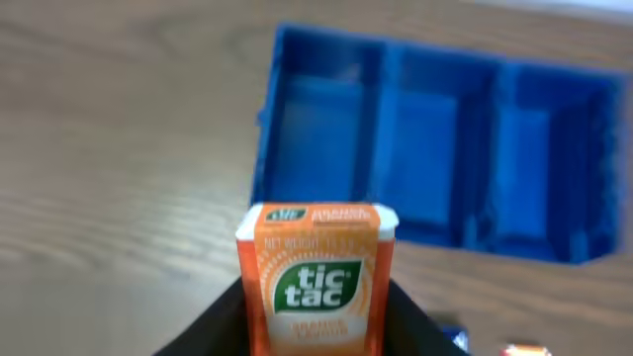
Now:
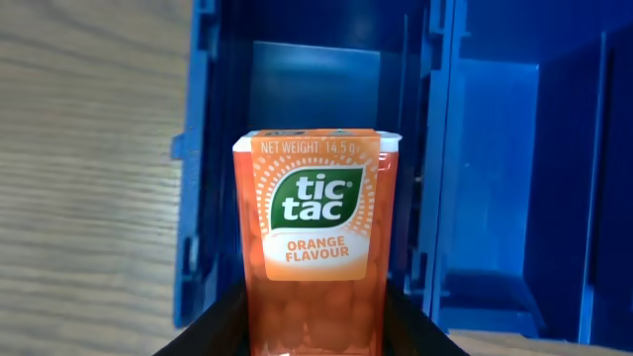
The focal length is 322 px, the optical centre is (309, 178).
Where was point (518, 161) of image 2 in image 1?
[441, 154]
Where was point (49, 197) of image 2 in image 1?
[154, 156]
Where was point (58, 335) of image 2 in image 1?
[149, 242]
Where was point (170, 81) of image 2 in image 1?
[235, 94]
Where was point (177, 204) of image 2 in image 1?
[232, 165]
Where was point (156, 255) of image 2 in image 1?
[216, 196]
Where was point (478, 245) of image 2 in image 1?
[416, 203]
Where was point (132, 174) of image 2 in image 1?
[206, 146]
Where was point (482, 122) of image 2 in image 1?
[419, 129]
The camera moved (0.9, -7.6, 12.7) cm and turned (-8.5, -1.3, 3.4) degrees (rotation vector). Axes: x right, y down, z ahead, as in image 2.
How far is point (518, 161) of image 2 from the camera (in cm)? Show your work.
In image 1: (441, 154)
Lens distortion: small
Without the rotation = (441, 154) rotated by (8.5, 1.3, -3.4) degrees = (450, 96)
Parallax in x = 450 - 518 = -68 px
Pixels from centre = 450 - 309 = 141 px
Depth = (focal length · move right - pixels from centre · move ahead) / parallax = (322 · 0.9 - 141 · 12.7) / (-68) = (289.8 - 1790.7) / (-68) = -1500.9 / (-68) = 22.1 cm
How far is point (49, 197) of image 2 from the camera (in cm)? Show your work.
In image 1: (154, 156)
Lens distortion: small
Without the rotation = (154, 156) rotated by (8.5, 1.3, -3.4) degrees = (158, 117)
Parallax in x = 158 - 49 = 109 px
Pixels from centre = 158 - 309 = -151 px
Depth = (focal length · move right - pixels from centre · move ahead) / parallax = (322 · 0.9 - (-151) · 12.7) / 109 = (289.8 - (-1917.7)) / 109 = 2207.5 / 109 = 20.3 cm
